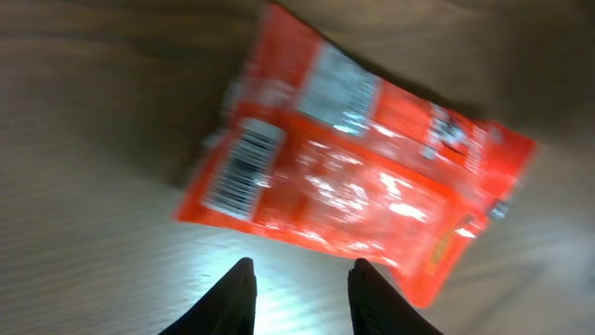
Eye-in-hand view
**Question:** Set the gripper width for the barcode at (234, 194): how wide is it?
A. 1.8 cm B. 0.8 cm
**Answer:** A

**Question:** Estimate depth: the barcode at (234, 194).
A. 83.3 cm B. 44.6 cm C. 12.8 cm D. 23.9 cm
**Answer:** C

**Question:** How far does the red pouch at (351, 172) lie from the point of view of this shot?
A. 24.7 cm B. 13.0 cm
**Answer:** B

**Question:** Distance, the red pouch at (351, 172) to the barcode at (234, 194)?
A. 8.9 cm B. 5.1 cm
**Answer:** B

